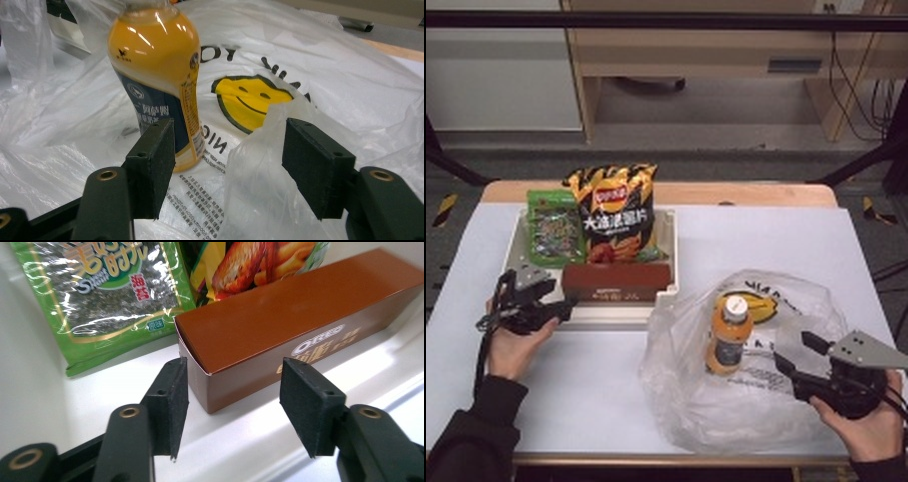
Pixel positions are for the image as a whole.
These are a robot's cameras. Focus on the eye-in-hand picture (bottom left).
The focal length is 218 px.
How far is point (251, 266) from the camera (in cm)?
14.6
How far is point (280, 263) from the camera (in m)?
0.158
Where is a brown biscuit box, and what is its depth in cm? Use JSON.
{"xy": [294, 327], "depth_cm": 12.6}
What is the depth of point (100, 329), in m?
0.160
